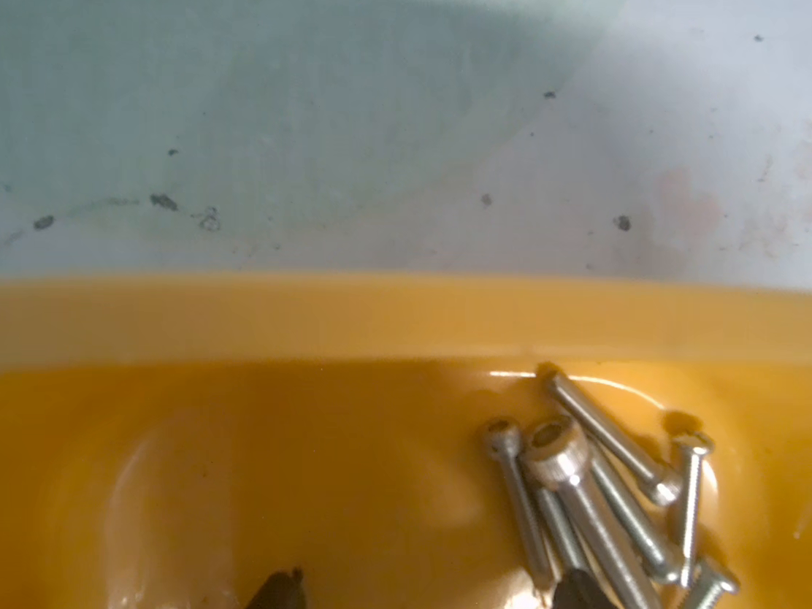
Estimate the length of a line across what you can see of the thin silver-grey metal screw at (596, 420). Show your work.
Actual span ≈ 3.8 cm
Edges: (541, 365), (676, 500)
Apparent span = √((676 − 541)² + (500 − 365)²) = 191 px
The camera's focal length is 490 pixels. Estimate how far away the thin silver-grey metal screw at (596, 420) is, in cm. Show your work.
Depth = focal length × actual span / apparent span = 490 × 3.8 / 191 = 9.7 cm
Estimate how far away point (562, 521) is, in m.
0.099
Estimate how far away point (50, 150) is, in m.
0.087
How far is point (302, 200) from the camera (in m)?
0.094
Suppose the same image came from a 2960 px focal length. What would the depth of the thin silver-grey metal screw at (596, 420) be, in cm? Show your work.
Depth = focal length × actual span / apparent span = 2960 × 3.8 / 191 = 58.9 cm
